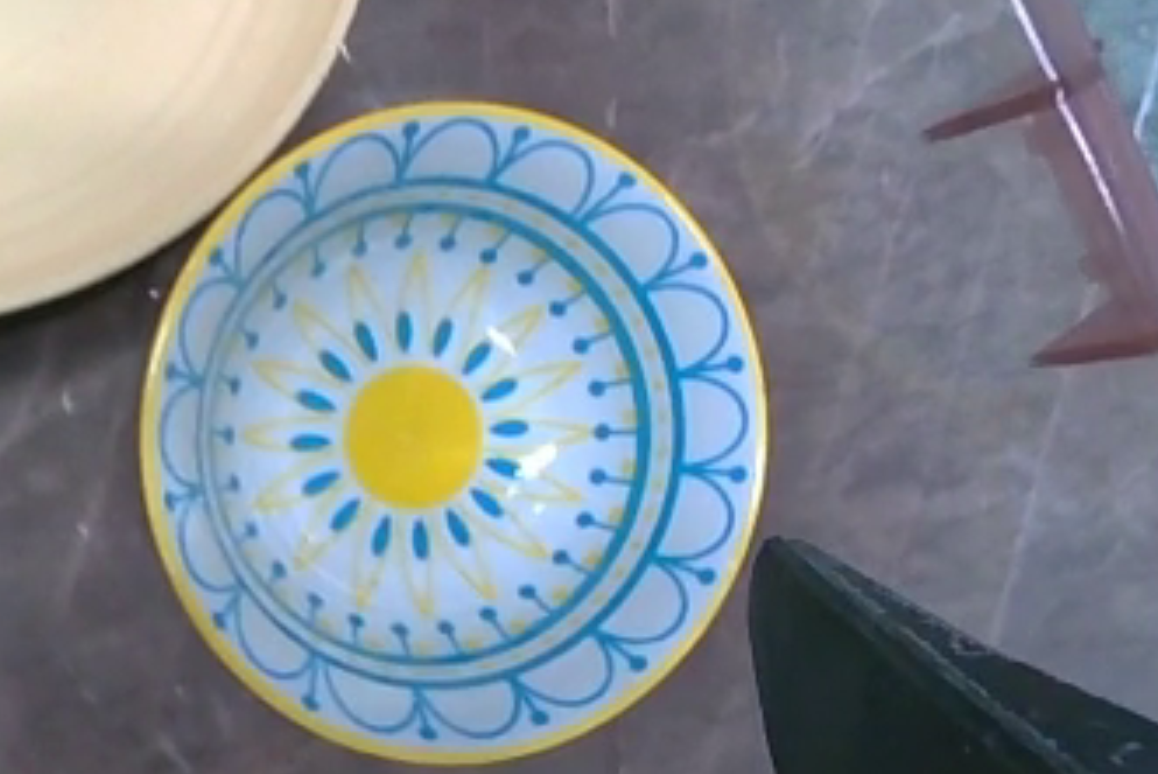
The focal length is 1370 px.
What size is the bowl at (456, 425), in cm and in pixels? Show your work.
Actual span ≈ 12.2 cm
Edge pixels: (454, 103), (454, 761)
Span in the image = 761 − 103 = 658 px
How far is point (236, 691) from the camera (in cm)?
31.7
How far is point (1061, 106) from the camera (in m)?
0.201
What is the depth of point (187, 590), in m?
0.238
